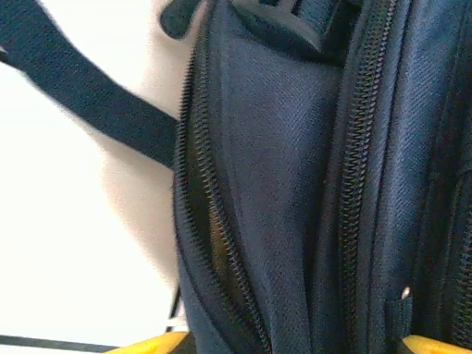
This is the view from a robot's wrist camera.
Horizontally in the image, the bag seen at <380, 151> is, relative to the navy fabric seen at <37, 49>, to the right.
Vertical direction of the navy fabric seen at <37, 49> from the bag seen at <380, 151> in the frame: up
